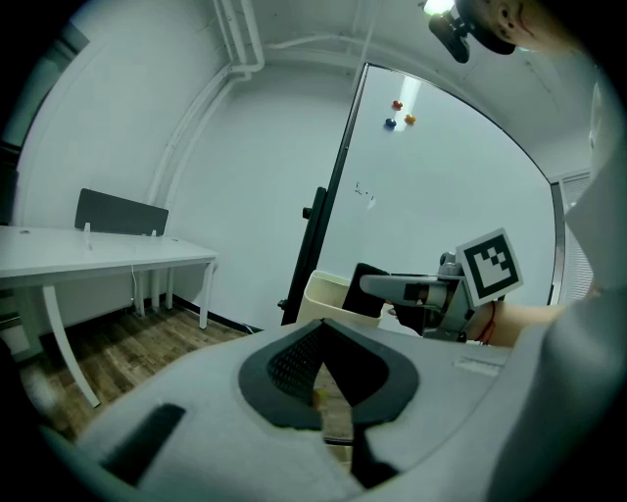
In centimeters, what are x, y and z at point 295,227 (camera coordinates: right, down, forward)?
(-17.0, -18.1, 120.1)

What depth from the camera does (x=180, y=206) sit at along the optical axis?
46.99 inches

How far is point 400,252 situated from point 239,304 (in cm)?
142.6

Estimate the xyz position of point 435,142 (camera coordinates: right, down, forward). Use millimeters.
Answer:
(311, -280, 272)

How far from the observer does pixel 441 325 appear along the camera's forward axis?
0.128 metres

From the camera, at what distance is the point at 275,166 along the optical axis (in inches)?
46.61

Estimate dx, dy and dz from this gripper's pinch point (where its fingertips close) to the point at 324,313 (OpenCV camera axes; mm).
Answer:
(4, 32, 79)

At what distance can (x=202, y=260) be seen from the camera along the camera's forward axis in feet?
3.293

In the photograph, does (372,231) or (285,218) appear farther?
(285,218)

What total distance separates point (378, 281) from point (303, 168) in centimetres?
126.4

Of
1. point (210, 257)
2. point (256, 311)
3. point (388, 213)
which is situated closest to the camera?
point (388, 213)

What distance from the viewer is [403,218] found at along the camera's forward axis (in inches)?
11.06

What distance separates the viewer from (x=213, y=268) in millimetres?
1171

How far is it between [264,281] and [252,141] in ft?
4.398

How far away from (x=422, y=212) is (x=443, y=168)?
146 millimetres

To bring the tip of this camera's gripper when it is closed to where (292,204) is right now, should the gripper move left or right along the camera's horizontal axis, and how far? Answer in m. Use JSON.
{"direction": "left", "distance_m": 0.205}

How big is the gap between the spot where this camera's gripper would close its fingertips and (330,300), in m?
0.133

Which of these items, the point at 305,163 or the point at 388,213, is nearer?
the point at 388,213

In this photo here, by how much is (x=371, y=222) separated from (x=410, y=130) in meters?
0.280

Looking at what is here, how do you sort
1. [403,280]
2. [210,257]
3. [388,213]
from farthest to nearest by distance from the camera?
1. [210,257]
2. [388,213]
3. [403,280]

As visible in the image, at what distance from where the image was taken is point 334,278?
0.285 m

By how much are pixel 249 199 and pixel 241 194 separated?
0.317 feet

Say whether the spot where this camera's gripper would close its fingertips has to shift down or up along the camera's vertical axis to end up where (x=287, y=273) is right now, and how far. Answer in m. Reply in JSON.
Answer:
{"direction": "down", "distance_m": 0.143}

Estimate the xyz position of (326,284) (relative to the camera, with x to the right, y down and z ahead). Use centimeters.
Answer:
(1.8, 5.8, 24.1)

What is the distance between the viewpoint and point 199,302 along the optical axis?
127.5 cm

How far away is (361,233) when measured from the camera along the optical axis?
0.289m
